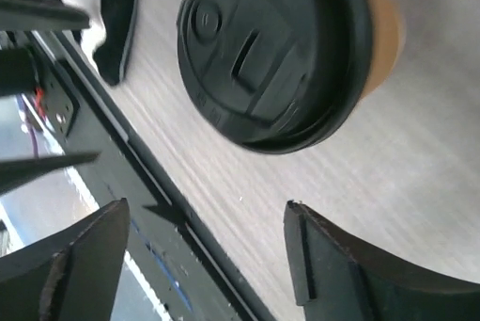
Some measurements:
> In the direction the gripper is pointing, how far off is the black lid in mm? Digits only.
38
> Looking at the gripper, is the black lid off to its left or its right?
right
